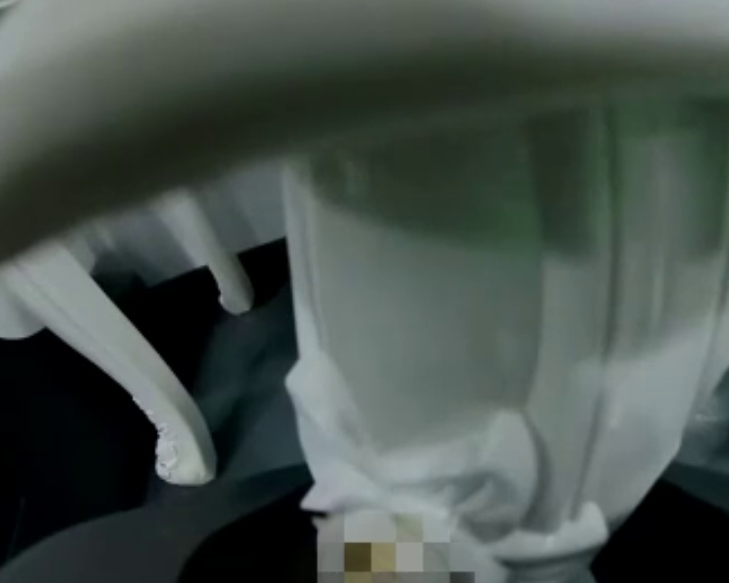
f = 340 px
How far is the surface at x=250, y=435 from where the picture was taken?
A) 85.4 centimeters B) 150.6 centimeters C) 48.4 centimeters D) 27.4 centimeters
C) 48.4 centimeters
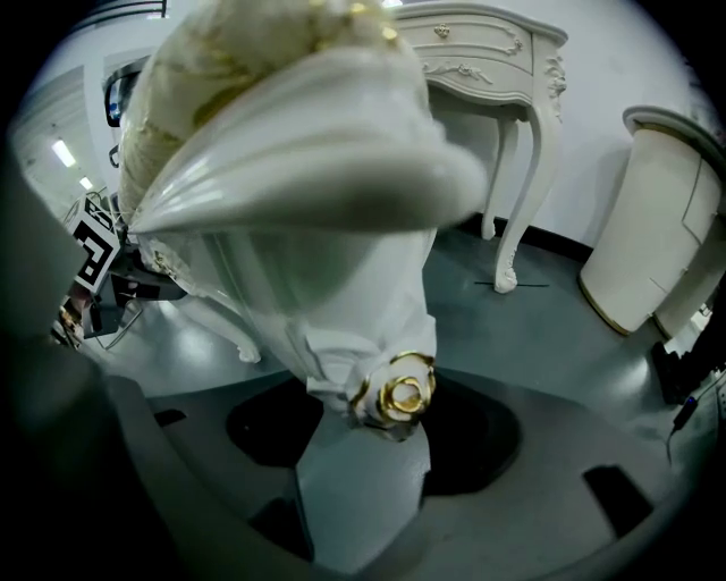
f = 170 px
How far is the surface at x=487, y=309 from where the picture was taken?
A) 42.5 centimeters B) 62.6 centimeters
A) 42.5 centimeters
